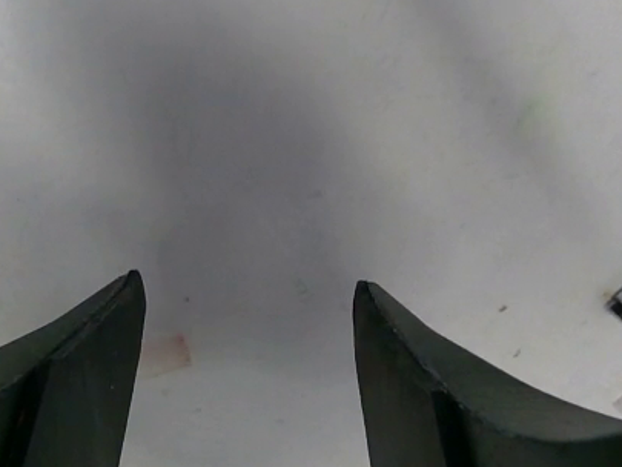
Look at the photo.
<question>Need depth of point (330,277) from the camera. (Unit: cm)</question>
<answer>18.6cm or so.</answer>
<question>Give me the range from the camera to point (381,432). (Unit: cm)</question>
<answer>Point (381,432) sits about 11.2cm away.</answer>
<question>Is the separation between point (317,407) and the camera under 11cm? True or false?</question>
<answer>False</answer>
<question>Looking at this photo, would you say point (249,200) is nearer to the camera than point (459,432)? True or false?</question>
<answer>False</answer>
